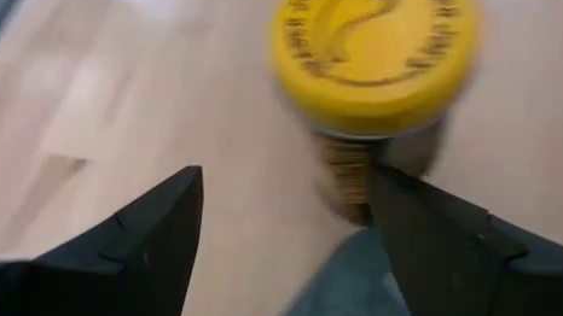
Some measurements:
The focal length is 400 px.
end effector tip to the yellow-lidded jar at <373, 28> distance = 49 millimetres
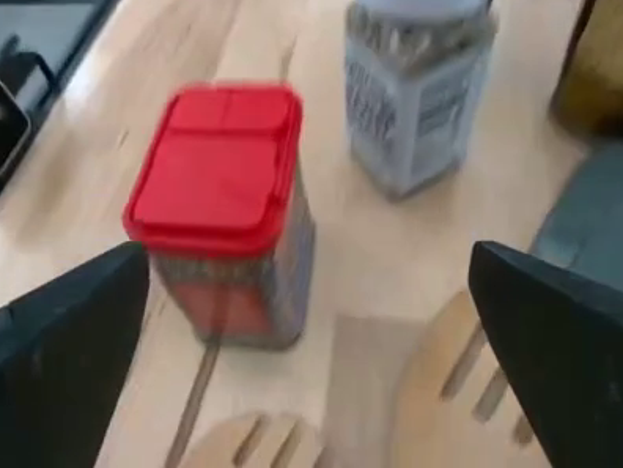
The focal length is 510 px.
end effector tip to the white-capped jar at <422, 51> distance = 96 millimetres
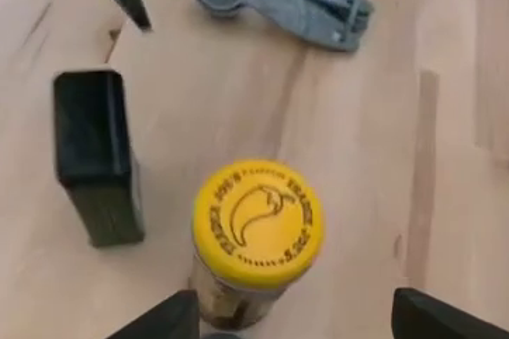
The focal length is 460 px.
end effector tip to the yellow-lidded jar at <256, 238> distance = 47 millimetres
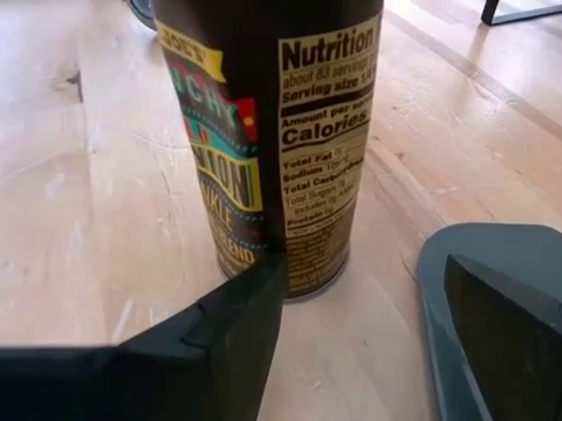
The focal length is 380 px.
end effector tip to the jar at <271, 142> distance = 50 millimetres
